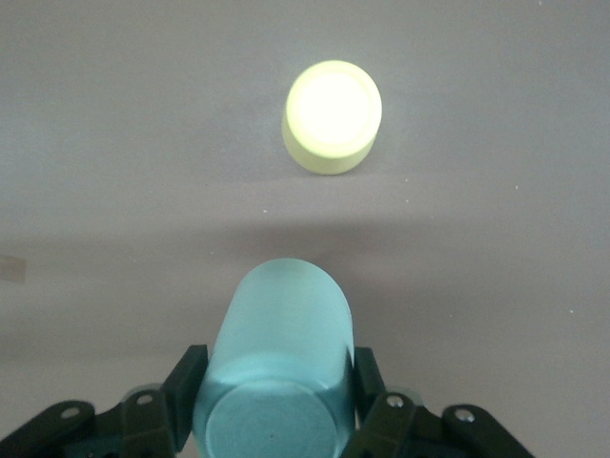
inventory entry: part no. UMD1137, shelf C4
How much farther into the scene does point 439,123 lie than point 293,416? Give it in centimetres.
17.6
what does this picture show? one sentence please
a black gripper holds a light blue cup, with a pale yellow round object that looks like a cup on the grey surface ahead of it.
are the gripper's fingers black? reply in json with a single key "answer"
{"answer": "yes"}
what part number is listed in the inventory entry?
UMD1137
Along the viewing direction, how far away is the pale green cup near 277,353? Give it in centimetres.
12.1
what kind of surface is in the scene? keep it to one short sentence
it's a plain, smooth grey surface.
